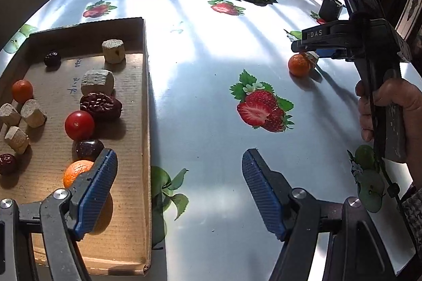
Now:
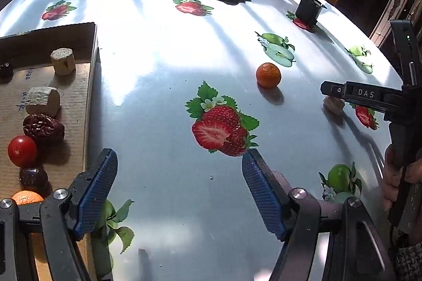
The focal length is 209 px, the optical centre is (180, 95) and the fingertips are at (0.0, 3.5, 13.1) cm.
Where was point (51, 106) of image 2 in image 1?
[108, 86]
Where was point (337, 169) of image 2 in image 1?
[363, 149]
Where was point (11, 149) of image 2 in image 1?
[69, 123]
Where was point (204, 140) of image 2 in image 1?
[248, 118]
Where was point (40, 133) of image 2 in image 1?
[99, 109]
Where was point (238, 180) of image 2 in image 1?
[278, 153]
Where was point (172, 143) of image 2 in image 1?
[220, 120]
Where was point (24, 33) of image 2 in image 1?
[72, 25]
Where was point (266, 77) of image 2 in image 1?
[297, 66]
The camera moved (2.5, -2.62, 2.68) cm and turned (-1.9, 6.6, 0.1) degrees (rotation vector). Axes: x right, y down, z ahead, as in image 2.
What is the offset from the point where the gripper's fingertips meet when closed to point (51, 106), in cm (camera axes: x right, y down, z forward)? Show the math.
Match in image 1: (108, 86)
Lens distortion: too large to triangulate
Depth ≈ 17.9 cm
Right of the camera ≈ -12.8 cm
Down from the camera ≈ 1.1 cm
From the fingertips = (right, down, depth) - fingertips = (-12.8, 1.1, 17.9) - (0.0, 3.5, 13.1) = (-12.8, -2.4, 4.8) cm
Would the fingertips close on that exact spot? no
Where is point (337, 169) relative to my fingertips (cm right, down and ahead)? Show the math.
Match in image 1: (363, 149)
Lens distortion: too large to triangulate
Depth ≈ 18.2 cm
Right of the camera ≈ 18.5 cm
Down from the camera ≈ 8.8 cm
From the fingertips = (right, down, depth) - fingertips = (18.5, 8.8, 18.2) - (0.0, 3.5, 13.1) = (18.5, 5.3, 5.1) cm
Would the fingertips close on that exact spot? no
